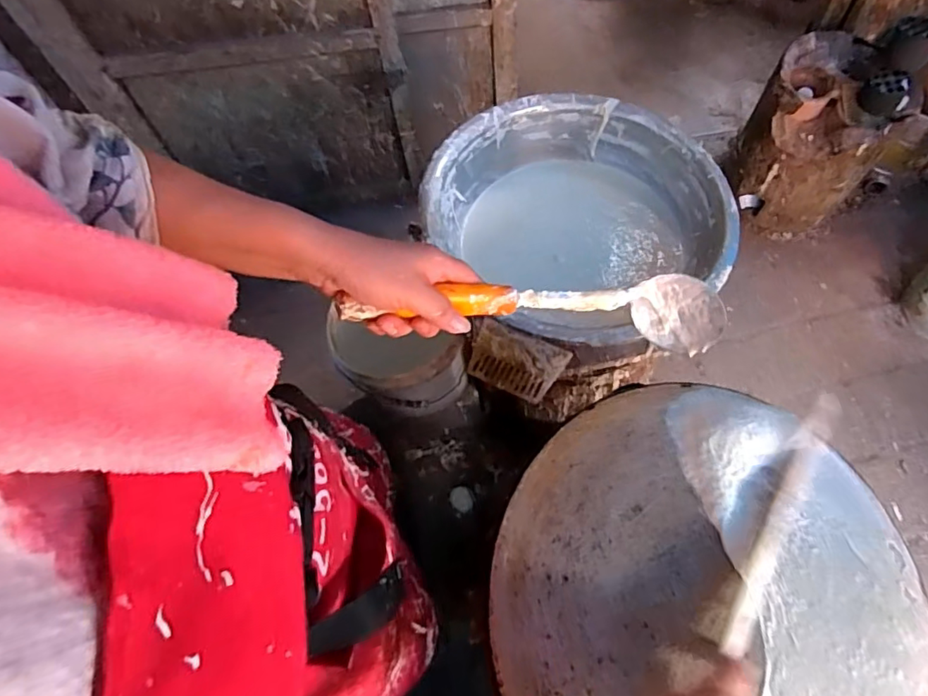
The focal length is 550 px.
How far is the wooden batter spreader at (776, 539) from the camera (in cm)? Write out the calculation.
Edges: (829, 393), (726, 657)
Actual size ≈ 25.6 cm
Apparent size = √((829 - 726)² + (657 - 393)²) = 283 px
Depth = focal length × actual size / apparent size = 550 × 25.6 / 283 = 49.8 cm
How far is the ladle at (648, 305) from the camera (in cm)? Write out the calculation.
Edges: (340, 300), (718, 339)
Actual size ≈ 34.7 cm
Apparent size = √((718 - 340)² + (339 - 300)²) = 380 px
Depth = focal length × actual size / apparent size = 550 × 34.7 / 380 = 50.2 cm
